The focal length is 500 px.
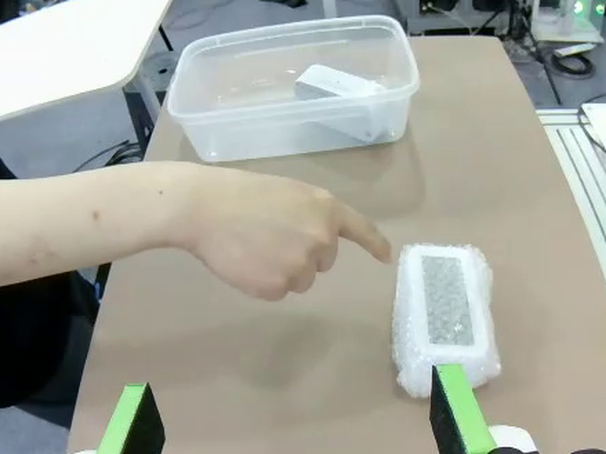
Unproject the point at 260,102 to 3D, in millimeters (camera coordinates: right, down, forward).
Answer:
(-67, -196, 773)

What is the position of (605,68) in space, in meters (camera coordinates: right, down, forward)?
(1.585, -0.844, 2.215)

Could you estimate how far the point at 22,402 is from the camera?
63.1cm

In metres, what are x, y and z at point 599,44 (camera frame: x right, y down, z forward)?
(1.671, -1.038, 2.359)

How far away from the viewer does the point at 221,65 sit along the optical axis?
2.485ft

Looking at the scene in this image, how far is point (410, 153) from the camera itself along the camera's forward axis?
26.28 inches

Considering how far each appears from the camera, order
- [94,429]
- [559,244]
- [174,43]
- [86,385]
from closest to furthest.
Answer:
[94,429] → [86,385] → [559,244] → [174,43]

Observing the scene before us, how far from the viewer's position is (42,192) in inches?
12.58

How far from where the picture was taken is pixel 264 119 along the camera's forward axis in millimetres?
624

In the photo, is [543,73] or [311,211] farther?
[543,73]

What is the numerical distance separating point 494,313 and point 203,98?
519 millimetres

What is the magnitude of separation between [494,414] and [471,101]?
48.0 cm

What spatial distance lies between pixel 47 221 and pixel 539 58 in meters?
2.502

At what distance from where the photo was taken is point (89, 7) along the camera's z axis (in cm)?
123.7

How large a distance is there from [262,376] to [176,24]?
3028 millimetres

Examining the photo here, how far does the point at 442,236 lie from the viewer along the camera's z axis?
0.576m

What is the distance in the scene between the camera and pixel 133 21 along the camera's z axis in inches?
43.44

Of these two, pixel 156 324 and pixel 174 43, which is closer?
pixel 156 324

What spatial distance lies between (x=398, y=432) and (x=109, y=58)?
0.940 m

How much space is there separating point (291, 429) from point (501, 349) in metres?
0.226

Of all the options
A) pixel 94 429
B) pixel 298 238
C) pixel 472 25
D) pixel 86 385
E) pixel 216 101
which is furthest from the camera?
pixel 472 25

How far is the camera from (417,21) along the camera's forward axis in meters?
2.380

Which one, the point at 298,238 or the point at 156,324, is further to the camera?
the point at 156,324
